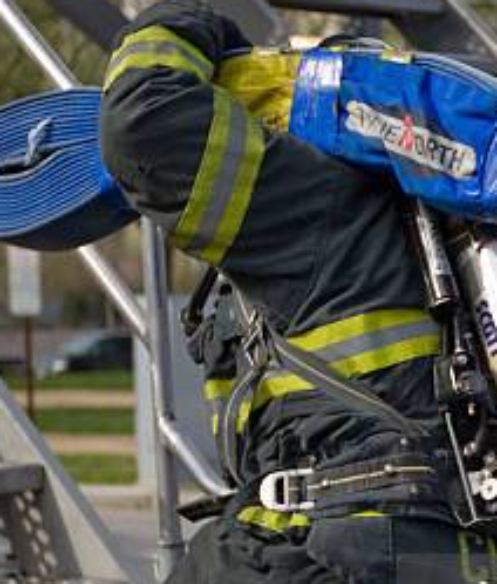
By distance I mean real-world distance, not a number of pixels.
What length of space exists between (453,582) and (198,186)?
0.63m

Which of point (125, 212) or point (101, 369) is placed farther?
point (101, 369)

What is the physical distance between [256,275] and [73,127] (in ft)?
1.82

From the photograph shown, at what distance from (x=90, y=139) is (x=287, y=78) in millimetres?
456

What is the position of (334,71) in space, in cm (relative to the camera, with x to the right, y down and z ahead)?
(12, -30, 305)

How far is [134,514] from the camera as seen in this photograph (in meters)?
14.7

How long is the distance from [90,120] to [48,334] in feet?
204

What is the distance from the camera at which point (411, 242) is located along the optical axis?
10.1 ft

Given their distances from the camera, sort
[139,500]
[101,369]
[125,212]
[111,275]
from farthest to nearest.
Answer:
1. [101,369]
2. [139,500]
3. [111,275]
4. [125,212]

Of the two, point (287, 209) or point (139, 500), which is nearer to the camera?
point (287, 209)

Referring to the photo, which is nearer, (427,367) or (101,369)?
(427,367)

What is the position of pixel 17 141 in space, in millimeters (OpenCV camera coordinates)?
(-362, -235, 3527)

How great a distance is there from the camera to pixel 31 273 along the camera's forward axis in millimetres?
16622

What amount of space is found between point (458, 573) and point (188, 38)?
2.69ft

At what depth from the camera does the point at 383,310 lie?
303 centimetres

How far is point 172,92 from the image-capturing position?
2959 millimetres

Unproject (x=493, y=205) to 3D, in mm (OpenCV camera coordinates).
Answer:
(317, -113, 2873)

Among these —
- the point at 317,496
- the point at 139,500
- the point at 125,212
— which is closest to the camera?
the point at 317,496

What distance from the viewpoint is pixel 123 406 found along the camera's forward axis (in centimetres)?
3100

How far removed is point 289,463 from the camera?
9.94ft

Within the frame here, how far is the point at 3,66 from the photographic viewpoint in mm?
27079

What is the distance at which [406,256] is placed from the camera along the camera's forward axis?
120 inches

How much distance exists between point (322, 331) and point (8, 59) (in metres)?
24.4
